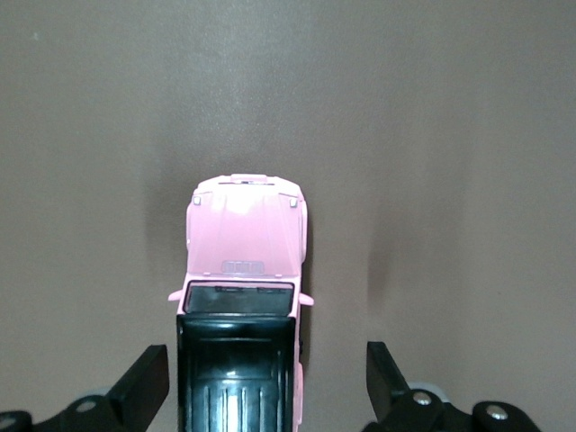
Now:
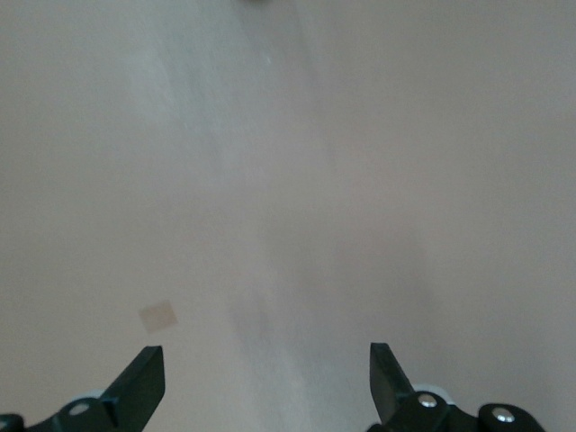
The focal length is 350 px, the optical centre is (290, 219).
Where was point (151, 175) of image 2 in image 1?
out of view
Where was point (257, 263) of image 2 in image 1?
[109, 310]
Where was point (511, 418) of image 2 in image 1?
on the gripper
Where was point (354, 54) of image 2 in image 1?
out of view
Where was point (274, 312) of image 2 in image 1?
hidden
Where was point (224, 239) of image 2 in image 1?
[61, 254]
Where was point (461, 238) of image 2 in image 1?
[472, 365]
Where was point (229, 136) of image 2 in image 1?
[112, 76]
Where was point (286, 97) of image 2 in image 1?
[233, 35]
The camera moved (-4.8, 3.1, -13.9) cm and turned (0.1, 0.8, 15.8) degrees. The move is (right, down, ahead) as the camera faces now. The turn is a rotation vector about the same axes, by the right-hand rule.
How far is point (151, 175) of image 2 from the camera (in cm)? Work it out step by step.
Match in image 1: out of view, so can't triangulate
Depth by eye ≈ 30.1 cm
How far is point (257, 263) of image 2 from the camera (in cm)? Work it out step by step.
Match in image 1: (109, 310)
Lens distortion: small
Corrected for the turn = (109, 310) rotated by (-0.1, -0.8, -15.8) degrees = (135, 358)
Shift in x = 135 − 257 = -122 px
Pixels from centre = 135 − 290 = -155 px
Depth = (focal length × move right − pixels from centre × move ahead) ÷ shift = (350 × (-4.8) − (-155) × (-13.9)) ÷ (-122) = (-1680 − 2154.5) ÷ (-122) = -3834.5 ÷ (-122) = 31.4 cm
